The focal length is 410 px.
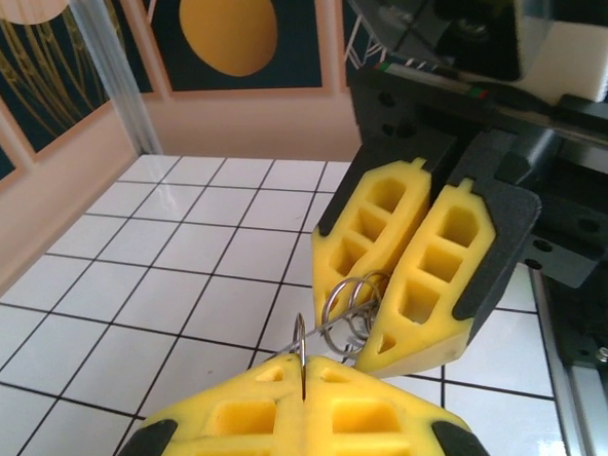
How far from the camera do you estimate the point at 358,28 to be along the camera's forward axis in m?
0.646

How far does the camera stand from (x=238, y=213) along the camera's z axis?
2.141 ft

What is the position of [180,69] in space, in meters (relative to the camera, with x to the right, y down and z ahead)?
(-0.236, -0.303, 0.767)

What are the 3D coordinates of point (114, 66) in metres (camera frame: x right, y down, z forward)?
(-0.367, -0.313, 0.773)

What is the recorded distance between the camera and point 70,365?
468mm

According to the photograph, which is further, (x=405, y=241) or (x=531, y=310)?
(x=531, y=310)

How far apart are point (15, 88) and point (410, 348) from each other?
732mm

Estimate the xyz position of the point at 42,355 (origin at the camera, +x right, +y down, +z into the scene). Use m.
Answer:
(-0.319, 0.156, 0.483)

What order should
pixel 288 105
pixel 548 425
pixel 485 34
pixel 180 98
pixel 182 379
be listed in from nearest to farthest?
pixel 485 34
pixel 548 425
pixel 182 379
pixel 288 105
pixel 180 98

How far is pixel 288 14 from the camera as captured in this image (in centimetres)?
65.7

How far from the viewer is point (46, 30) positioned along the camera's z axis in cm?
65.5

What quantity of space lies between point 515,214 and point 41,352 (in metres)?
0.557

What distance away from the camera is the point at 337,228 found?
0.442 feet

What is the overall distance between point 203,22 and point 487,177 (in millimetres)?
709

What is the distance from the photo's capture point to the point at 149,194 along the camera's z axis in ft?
2.382

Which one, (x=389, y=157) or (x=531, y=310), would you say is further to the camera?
(x=531, y=310)

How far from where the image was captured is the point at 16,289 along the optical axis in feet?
1.894

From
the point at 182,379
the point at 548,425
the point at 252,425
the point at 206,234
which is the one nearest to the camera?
the point at 252,425

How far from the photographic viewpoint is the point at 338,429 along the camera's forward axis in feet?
0.238

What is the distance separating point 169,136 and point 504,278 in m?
0.861

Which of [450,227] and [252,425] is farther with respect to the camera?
[450,227]

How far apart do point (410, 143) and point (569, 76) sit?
0.151 feet
